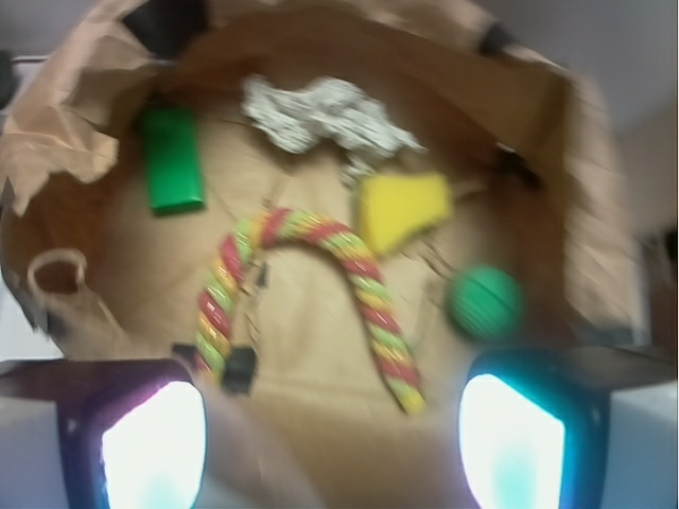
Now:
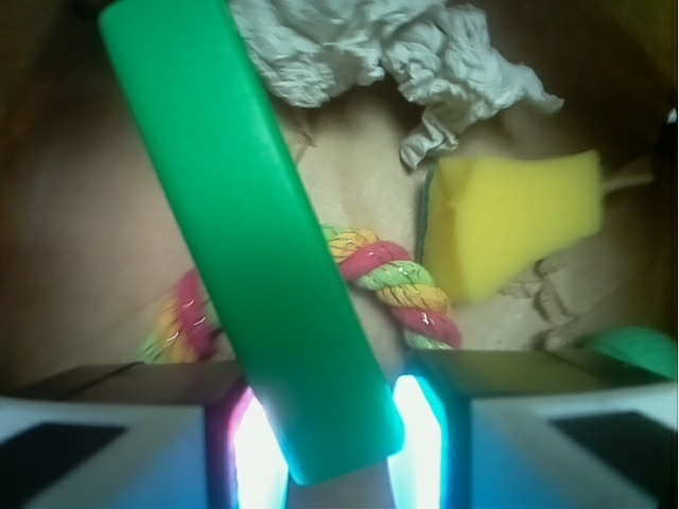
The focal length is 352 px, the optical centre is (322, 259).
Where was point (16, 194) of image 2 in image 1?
[111, 201]
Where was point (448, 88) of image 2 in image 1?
[364, 142]
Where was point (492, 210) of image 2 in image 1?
[388, 203]
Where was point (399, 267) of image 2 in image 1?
[342, 235]
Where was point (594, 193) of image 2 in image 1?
[442, 193]
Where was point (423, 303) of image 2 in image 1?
[358, 257]
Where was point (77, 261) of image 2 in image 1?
[151, 241]
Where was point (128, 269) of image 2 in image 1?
[184, 246]
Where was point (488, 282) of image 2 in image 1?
[389, 241]
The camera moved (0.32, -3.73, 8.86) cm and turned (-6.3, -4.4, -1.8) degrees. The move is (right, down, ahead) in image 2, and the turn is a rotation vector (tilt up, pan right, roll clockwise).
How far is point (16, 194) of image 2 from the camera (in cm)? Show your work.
Match in image 1: (111, 201)
Lens distortion: too large to triangulate
Depth ≈ 11.9 cm
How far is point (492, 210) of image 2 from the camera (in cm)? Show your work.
Match in image 1: (388, 203)
Lens distortion: small
With the camera's turn undone = (388, 203) rotated by (6.3, 4.4, 1.8) degrees = (421, 164)
Disparity in x = 421 − 492 = -71 px
Pixels from centre = 421 − 322 = 99 px
Depth = (focal length × move right − pixels from centre × move ahead) / disparity = (352 × 0.32 − 99 × 8.86) / (-71) = (112.64 − 877.14) / (-71) = -764.5 / (-71) = 10.8 cm
